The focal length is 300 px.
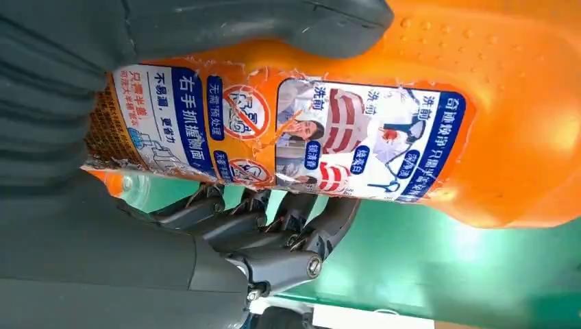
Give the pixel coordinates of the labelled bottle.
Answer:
(411, 137)

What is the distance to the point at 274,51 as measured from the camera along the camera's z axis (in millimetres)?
81
